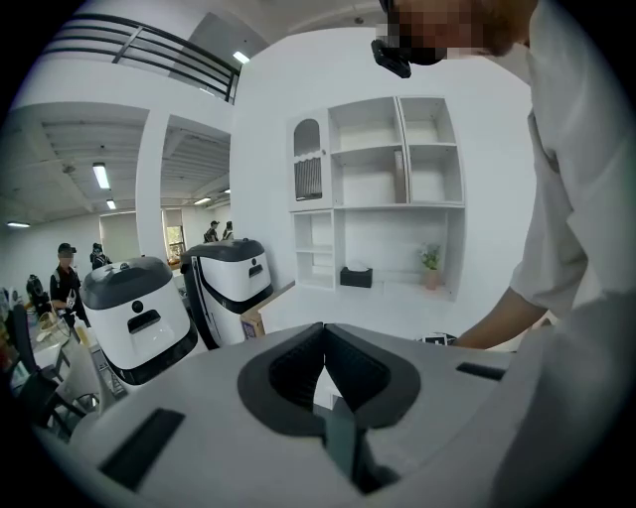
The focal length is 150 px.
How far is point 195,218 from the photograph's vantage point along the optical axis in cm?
470.6

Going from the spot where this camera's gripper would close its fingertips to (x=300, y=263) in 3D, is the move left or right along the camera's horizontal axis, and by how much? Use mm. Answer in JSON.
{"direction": "left", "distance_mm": 143}

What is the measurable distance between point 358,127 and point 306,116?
0.37 meters

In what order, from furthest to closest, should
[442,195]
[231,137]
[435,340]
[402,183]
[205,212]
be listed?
[205,212]
[231,137]
[442,195]
[402,183]
[435,340]

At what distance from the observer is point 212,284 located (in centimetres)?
89.8

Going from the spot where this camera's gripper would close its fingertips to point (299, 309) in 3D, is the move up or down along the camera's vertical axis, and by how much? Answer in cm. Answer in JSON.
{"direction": "down", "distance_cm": 24.8}

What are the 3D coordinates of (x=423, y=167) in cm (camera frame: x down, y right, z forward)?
(-53.5, 65.7, 76.4)

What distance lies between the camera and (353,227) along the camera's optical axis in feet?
3.41

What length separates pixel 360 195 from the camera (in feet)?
3.17

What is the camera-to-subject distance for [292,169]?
85.9 centimetres

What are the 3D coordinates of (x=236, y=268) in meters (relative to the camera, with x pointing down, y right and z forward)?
(0.115, -0.565, 0.930)

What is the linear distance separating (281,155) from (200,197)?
472.7 centimetres

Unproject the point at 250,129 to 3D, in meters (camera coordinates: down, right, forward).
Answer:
(-1.262, -0.711, 1.211)

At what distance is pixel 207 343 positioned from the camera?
1.03m

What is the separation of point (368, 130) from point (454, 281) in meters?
1.09

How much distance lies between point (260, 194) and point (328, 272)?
0.93 meters

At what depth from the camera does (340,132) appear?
2.984 ft

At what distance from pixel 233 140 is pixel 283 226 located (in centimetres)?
127.7

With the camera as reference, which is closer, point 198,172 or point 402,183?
point 402,183

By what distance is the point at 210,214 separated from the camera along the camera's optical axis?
526.5 cm

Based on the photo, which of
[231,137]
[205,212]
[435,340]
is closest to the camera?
[435,340]

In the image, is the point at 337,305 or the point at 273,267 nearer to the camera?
the point at 337,305

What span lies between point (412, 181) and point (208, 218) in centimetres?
680.5

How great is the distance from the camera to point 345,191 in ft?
3.29

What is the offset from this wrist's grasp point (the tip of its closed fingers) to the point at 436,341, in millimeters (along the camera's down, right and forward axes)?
(170, 279, 170)

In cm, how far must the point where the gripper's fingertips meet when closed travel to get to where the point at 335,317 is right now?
62.0
